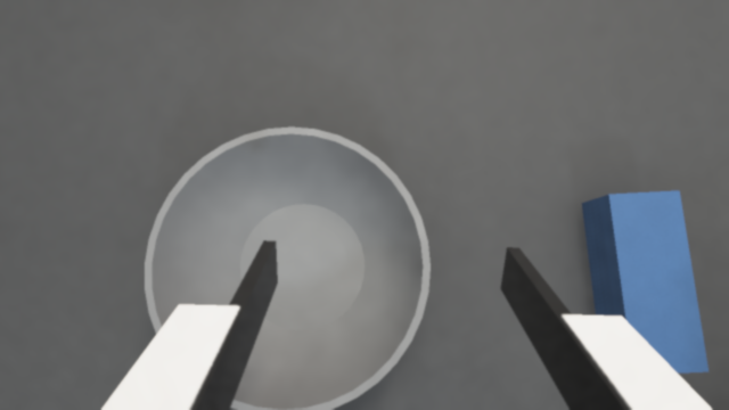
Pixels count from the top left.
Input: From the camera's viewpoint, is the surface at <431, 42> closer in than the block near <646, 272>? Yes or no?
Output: No.
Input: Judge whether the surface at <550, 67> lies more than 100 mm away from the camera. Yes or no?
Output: Yes.
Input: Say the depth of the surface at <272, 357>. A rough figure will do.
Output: About 19 cm.
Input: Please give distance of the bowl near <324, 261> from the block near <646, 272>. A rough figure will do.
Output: About 14 cm.
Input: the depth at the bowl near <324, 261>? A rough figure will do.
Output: About 21 cm.
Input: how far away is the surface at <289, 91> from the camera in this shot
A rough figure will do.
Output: About 23 cm.
